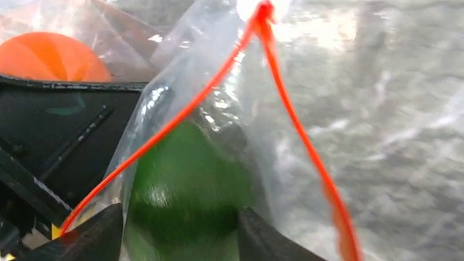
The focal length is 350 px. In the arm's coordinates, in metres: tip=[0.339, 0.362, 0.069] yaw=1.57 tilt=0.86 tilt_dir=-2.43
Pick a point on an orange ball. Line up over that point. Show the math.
Orange ball: at (47, 56)
Spot straight below the gripper: (178, 214)
Offset right in the picture ≈ -0.086 m
Offset up in the picture ≈ 0.068 m
Picture right, in the arm's axes = (cos(yaw), sin(yaw)) = (cos(1.57), sin(1.57)) = (0.001, 1.000)
Picture up, in the arm's axes = (-sin(yaw), cos(yaw)) = (-1.000, 0.001)
Move = offset right × picture right + offset up × picture up = -0.086 × (0.001, 1.000) + 0.068 × (-1.000, 0.001) = (-0.068, -0.086) m
Goal = tip + move = (0.339, 0.362) + (-0.068, -0.086) = (0.271, 0.276) m
Distance to move = √((-0.068)² + (-0.086)²) = 0.110 m
Lined up to begin with (within 0.02 m)? 0.110 ≥ 0.02, so no
